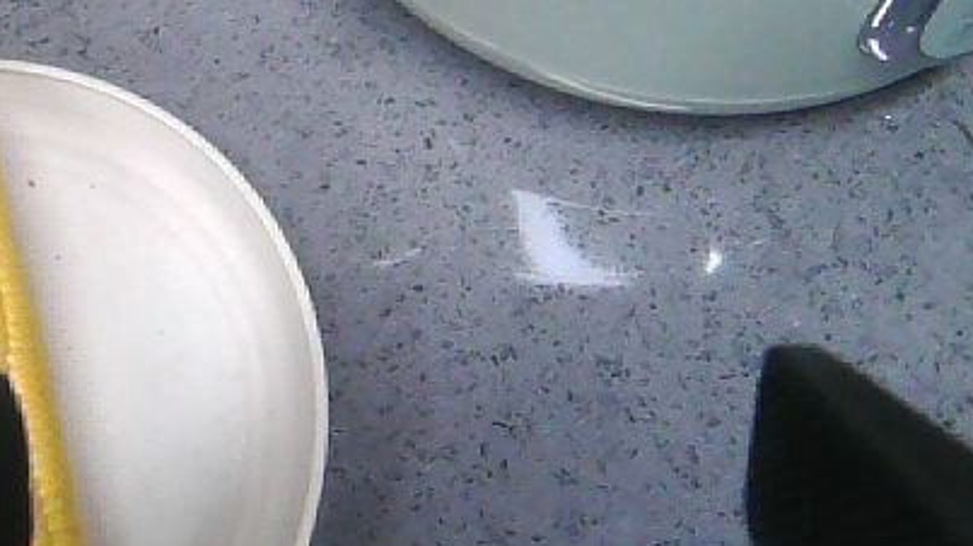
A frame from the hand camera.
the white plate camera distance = 13 inches
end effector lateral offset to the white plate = 2 inches left
